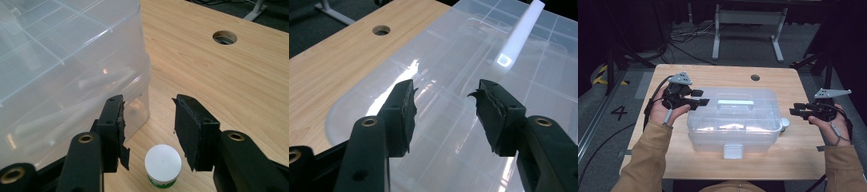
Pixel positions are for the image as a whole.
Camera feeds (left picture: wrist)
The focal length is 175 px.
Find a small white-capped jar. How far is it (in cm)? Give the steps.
Position in the image: (164, 162)
Endpoints: (145, 165), (181, 165)
Size in pixels = 181 − 145 = 36 px
Actual size ≈ 4.0 cm
Distance = focal length × actual size ÷ size in pixels = 175 × 4.0 ÷ 36 = 19.4 cm
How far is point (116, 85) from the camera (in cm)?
17.5
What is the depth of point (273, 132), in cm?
24.8
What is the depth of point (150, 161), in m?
0.19
